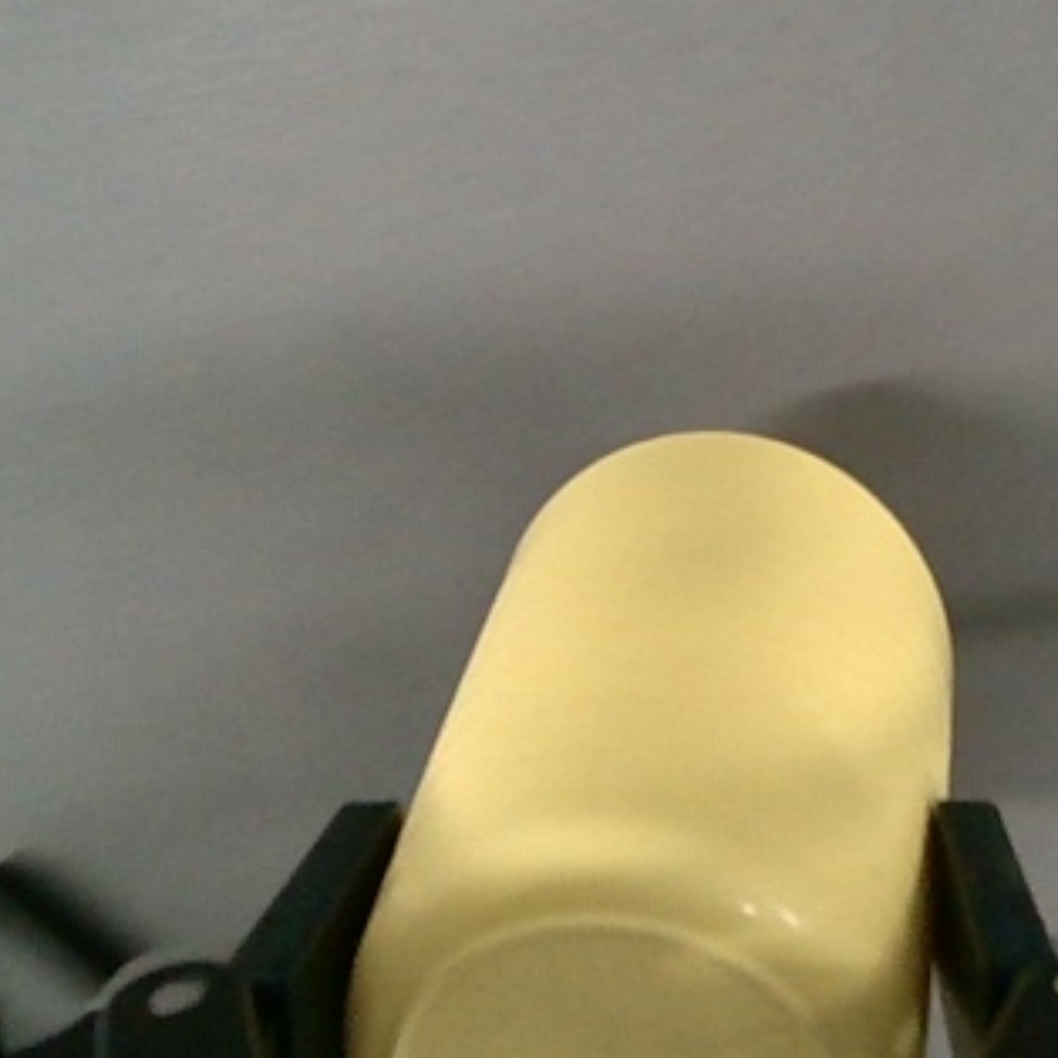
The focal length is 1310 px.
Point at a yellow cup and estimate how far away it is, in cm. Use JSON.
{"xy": [638, 988], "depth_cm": 11.6}
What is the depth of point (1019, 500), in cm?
22.3
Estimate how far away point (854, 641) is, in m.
0.157
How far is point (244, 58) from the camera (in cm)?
21.8
